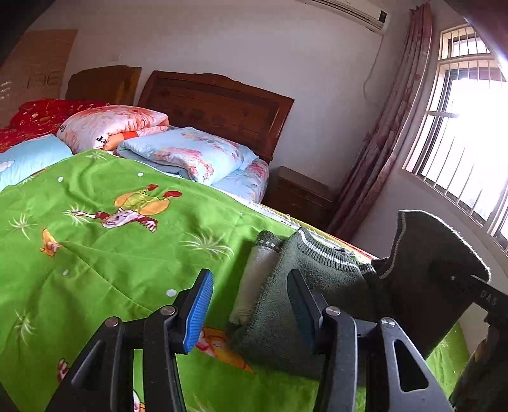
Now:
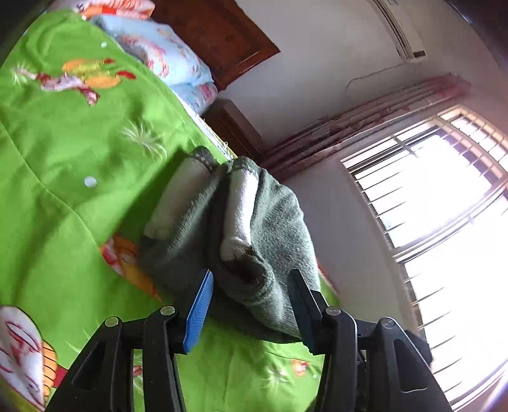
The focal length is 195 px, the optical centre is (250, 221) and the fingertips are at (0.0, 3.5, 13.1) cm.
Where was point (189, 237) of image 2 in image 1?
[265, 317]
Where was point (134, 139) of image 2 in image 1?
[199, 248]
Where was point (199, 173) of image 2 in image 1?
[267, 256]
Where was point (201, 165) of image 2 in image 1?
[267, 249]
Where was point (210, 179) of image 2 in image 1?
[279, 258]
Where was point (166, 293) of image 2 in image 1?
[257, 365]
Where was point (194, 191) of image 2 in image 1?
[263, 276]
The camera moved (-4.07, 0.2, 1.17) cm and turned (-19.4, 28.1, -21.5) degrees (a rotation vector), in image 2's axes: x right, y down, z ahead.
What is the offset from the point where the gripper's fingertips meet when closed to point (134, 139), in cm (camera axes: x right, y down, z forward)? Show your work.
Same point in image 1: (199, 248)
Lens distortion: too large to triangulate
Depth ≈ 16.6 cm
Right of the camera ≈ -12.2 cm
Down from the camera ≈ -8.7 cm
Offset = (right, down, depth) − fingertips = (-12.2, -8.7, 16.6) − (0.0, 3.5, 13.1) = (-12.2, -12.2, 3.5) cm
Between the fingers? no
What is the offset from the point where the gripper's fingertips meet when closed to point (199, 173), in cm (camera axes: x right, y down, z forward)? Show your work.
Same point in image 1: (267, 256)
Lens distortion: small
With the camera's turn undone = (267, 256) rotated by (19.4, -28.1, 21.5) degrees = (166, 174)
Shift in x = 166 − 199 = -33 px
Pixels from centre = 166 − 250 = -84 px
Depth = (focal length × move right − pixels from centre × move ahead) ÷ shift = (195 × (-4.07) − (-84) × 1.17) ÷ (-33) = (-793.65 − (-98.28)) ÷ (-33) = -695.37 ÷ (-33) = 21.1 cm
Right of the camera ≈ -5.7 cm
Down from the camera ≈ -5.5 cm
Offset = (right, down, depth) − fingertips = (-5.7, -5.5, 21.1) − (0.0, 3.5, 13.1) = (-5.7, -9.0, 8.0) cm
Between the fingers? no
